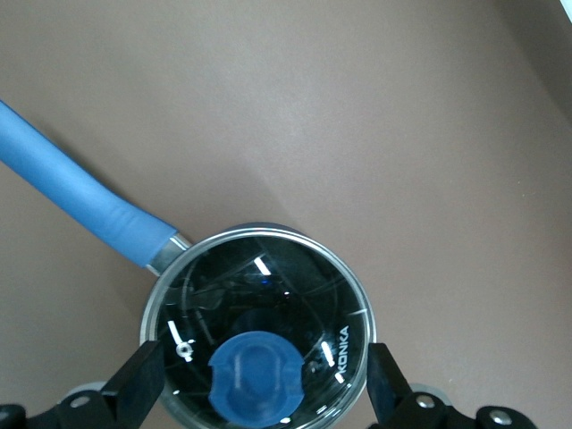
The spot at x=309, y=197 sits 33 cm from the camera.
The spot at x=79, y=147 sits 32 cm from the camera.
The direct distance between the spot at x=165, y=54 and the spot at x=364, y=139 works out to 20 cm.
Seen from the camera, the spot at x=165, y=54 lies at a depth of 31 cm.
From the lens, the spot at x=393, y=399 is about 11 cm away.
The camera sees the spot at x=440, y=381 at a depth of 36 cm.
Looking through the camera, the spot at x=110, y=13 is about 30 cm away.
Along the camera's viewing axis, the spot at x=364, y=139 is 33 cm out.
